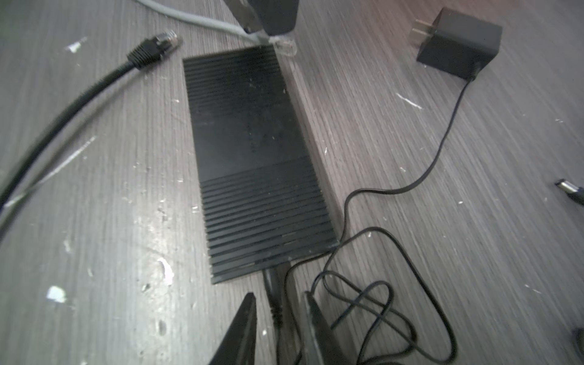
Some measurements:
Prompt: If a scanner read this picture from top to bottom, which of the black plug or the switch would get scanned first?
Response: The switch.

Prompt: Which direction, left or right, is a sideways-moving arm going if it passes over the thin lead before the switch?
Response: Left.

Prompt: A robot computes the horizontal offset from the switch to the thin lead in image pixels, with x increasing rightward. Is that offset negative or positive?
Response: Positive.

